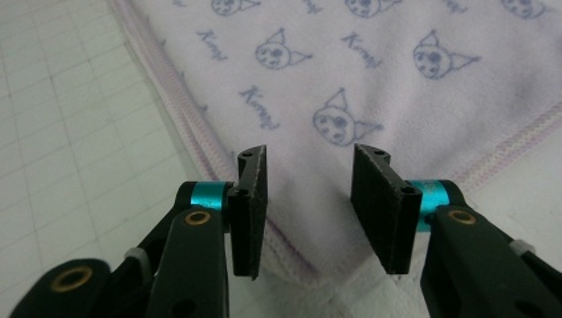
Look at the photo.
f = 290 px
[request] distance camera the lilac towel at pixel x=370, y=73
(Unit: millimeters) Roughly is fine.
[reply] ~157 mm.
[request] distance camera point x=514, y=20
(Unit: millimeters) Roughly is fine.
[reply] ~168 mm.
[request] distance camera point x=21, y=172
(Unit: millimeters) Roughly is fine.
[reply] ~143 mm.
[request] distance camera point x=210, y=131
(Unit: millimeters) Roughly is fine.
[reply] ~147 mm.
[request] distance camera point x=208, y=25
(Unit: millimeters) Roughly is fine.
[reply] ~186 mm.
